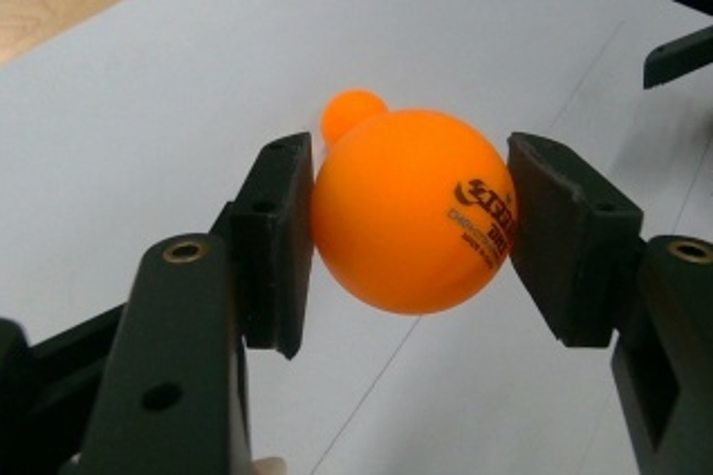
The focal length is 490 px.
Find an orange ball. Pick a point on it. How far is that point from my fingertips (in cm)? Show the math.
Where the fingertips would meet: at (400, 194), depth ≈ 10.8 cm
Orange ball: at (357, 104), depth ≈ 26.1 cm
Ahead = object depth − fingertip depth = 26.1 − 10.8 = 15.3 cm
Right of the fingertips ≈ -1.6 cm
Down from the fingertips ≈ -5.5 cm
Distance = √(ahead² + right² + down²) = √(15.3² + (-1.6)² + (-5.5)²) = 16.3 cm
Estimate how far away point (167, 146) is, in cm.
28.0
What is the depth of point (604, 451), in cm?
21.2
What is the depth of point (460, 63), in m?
0.349
